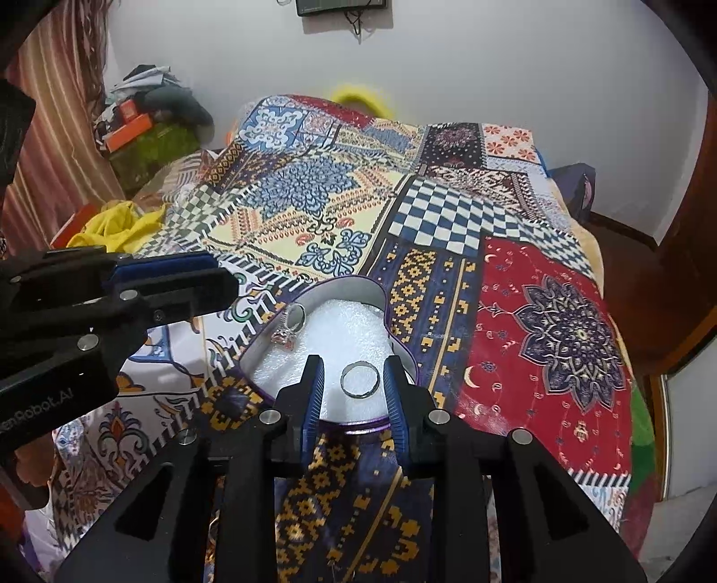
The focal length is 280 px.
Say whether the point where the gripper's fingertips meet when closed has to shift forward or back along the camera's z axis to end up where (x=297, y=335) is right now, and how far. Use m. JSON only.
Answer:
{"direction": "forward", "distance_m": 0.040}

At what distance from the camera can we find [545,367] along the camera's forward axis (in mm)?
144

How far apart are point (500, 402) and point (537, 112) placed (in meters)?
1.383

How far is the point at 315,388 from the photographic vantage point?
0.314ft

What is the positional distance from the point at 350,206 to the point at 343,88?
1.191 meters

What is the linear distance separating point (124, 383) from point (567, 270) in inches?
15.71

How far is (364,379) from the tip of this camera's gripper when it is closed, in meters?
0.020

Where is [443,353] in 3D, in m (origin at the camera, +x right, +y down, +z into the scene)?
(0.060, 0.036, 0.167)

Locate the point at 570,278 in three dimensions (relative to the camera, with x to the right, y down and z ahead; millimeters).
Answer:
(210, -17, 201)

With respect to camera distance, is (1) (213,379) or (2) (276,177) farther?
(2) (276,177)

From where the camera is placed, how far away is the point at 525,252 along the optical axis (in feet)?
0.728

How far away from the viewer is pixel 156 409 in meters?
0.142

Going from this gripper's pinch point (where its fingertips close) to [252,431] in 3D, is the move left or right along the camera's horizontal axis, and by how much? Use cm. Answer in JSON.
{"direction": "left", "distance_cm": 2.9}

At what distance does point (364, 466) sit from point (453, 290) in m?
0.137

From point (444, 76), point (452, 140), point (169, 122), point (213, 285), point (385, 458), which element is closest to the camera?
point (213, 285)

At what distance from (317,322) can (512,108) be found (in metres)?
1.356

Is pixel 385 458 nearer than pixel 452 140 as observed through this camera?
Yes

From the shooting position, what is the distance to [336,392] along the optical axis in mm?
143

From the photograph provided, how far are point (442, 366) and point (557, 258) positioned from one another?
0.643 feet

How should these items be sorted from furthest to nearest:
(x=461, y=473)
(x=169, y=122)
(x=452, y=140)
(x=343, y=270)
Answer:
(x=169, y=122)
(x=452, y=140)
(x=343, y=270)
(x=461, y=473)

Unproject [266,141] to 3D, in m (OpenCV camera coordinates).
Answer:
(-0.172, -0.323, 0.493)

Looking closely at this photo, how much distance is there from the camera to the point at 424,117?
1.069 m

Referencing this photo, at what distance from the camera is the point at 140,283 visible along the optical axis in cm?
8.0

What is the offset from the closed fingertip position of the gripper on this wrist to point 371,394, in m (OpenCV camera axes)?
(0.011, 0.015, 0.010)

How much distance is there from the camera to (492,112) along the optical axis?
93.4 cm

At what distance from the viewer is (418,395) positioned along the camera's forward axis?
0.295 feet

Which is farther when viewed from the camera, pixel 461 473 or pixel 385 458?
pixel 385 458
